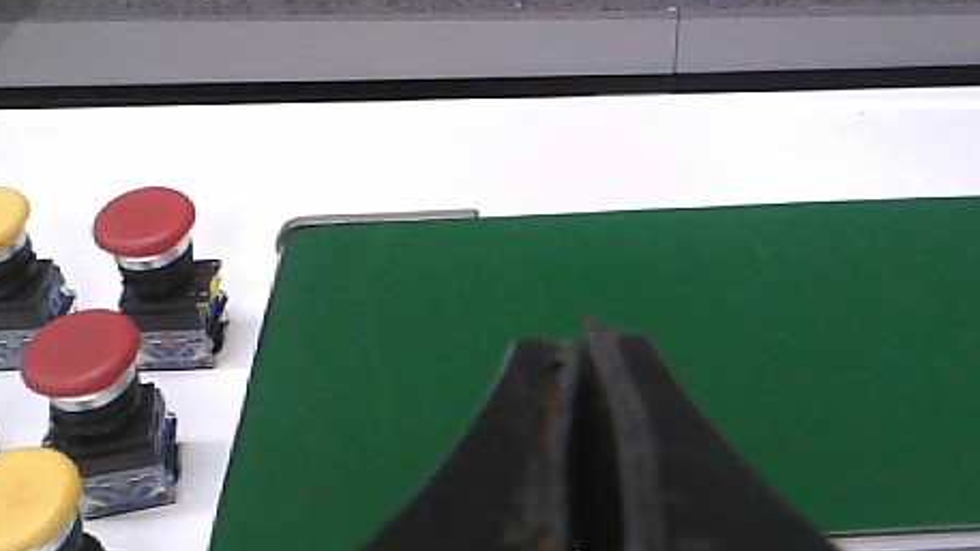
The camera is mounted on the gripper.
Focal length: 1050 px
Q1. Reading the image line by line, starting at the top like a page of text, which of the yellow button at pixel (18, 500) or the red button at pixel (80, 352) comes earlier?
A1. The red button

Q2. With sorted(objs, key=lambda o: o.x), would the yellow button at pixel (18, 500) appear before or after a detection at the image's centre column?
A2. Before

